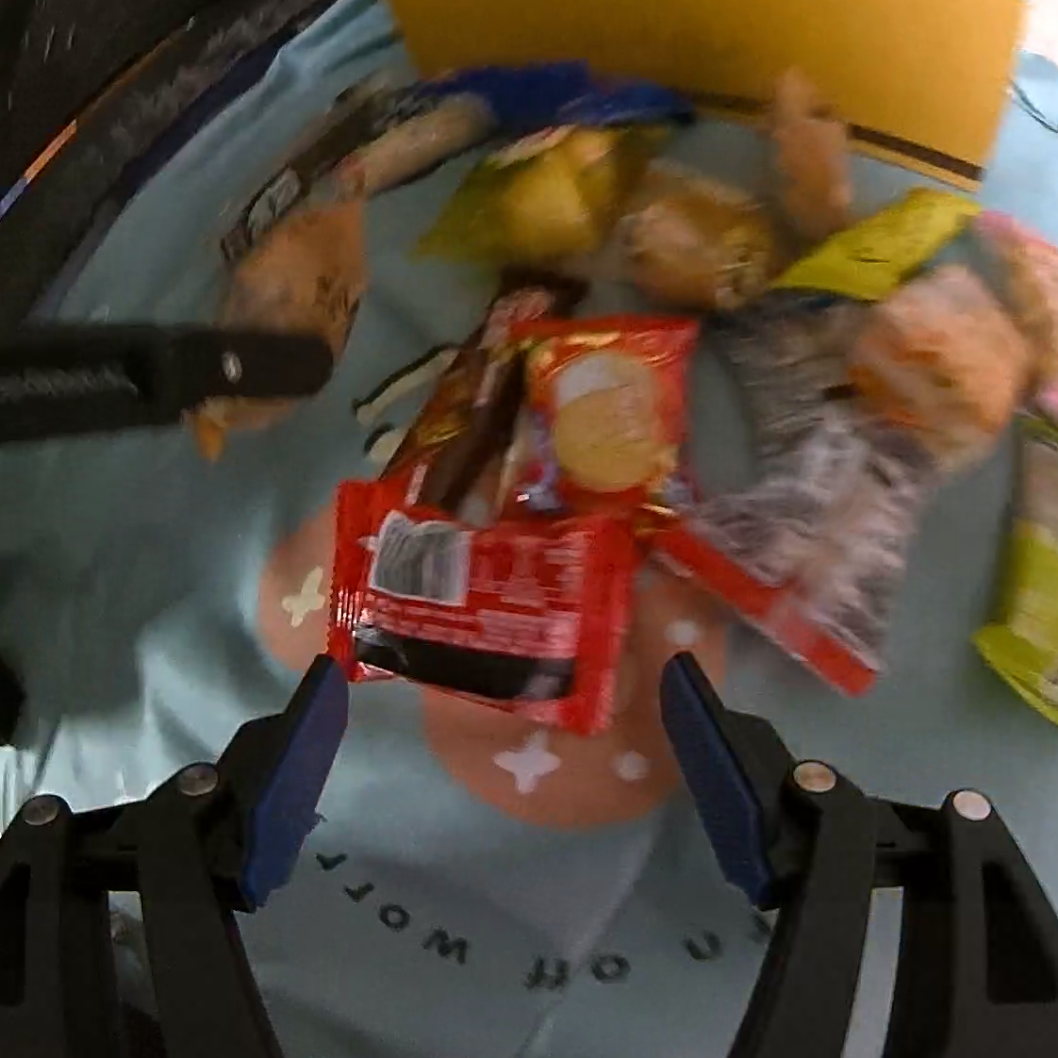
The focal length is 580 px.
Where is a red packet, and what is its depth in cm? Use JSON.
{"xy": [516, 612], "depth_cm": 14.5}
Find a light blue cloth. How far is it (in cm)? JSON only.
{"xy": [113, 560], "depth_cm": 22.4}
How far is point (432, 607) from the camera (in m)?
0.150
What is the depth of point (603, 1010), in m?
0.120
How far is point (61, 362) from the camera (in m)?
0.068
